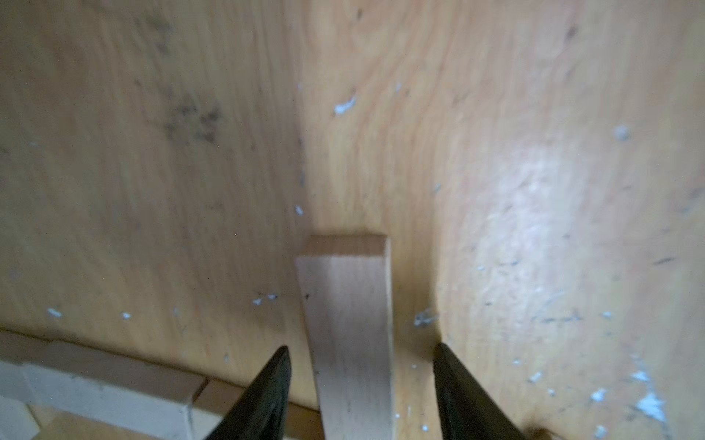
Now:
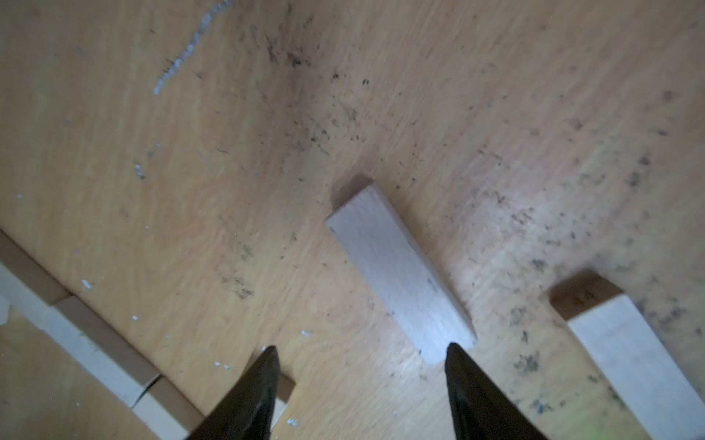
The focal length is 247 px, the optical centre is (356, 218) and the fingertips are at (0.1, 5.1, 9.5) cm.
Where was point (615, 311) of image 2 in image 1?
out of view
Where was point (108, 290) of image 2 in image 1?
[77, 301]
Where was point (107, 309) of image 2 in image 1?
[94, 329]
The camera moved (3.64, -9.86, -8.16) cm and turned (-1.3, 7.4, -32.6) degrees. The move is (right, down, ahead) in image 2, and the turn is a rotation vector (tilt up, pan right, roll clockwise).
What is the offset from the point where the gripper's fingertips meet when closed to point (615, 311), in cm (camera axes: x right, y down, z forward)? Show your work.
Match in image 1: out of view, so can't triangulate
Depth by eye ≈ 10.1 cm
Right of the camera ≈ 10.7 cm
Down from the camera ≈ 3.6 cm
From the fingertips = (right, down, depth) - fingertips = (10.7, 3.6, 10.1) - (0.1, 5.1, 9.5) = (10.6, -1.5, 0.6) cm
Is that point where the fingertips would close? no
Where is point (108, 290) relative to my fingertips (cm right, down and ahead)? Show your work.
Match in image 1: (77, 301)
Lens distortion: small
Without the rotation = (77, 301) rotated by (1.3, -7.4, 32.6) degrees = (-8, 107)
Disparity in y = 107 - 290 = -183 px
Pixels from centre = 107 - 218 = -111 px
Depth = (focal length · move down - pixels from centre · move ahead) / disparity = (247 · (-9.86) - (-111) · (-8.16)) / (-183) = (-2435.42 - 905.76) / (-183) = -3341.18 / (-183) = 18.3 cm
Right of the camera ≈ -18.5 cm
Down from the camera ≈ 5.1 cm
From the fingertips = (right, down, depth) - fingertips = (-18.5, 5.1, 18.3) - (0.1, 5.1, 9.5) = (-18.6, 0.0, 8.8) cm
Is that point where the fingertips would close? no
